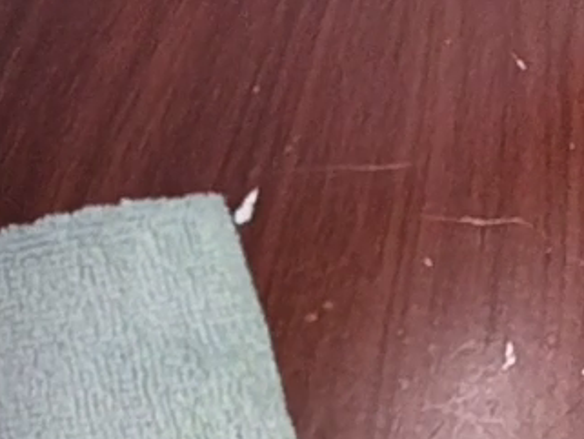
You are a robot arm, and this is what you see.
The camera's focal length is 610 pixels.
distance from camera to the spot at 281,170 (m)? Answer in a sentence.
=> Along the camera's viewing axis, the spot at 281,170 is 0.136 meters out.
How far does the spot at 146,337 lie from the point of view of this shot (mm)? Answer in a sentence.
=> The spot at 146,337 sits 108 millimeters from the camera.
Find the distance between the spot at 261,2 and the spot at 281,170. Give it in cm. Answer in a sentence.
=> The direct distance between the spot at 261,2 and the spot at 281,170 works out to 5.6 centimeters.
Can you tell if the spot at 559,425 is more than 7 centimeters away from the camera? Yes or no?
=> yes
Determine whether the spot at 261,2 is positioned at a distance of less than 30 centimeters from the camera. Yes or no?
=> yes
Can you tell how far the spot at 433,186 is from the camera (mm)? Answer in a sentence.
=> The distance from the camera to the spot at 433,186 is 141 millimeters.
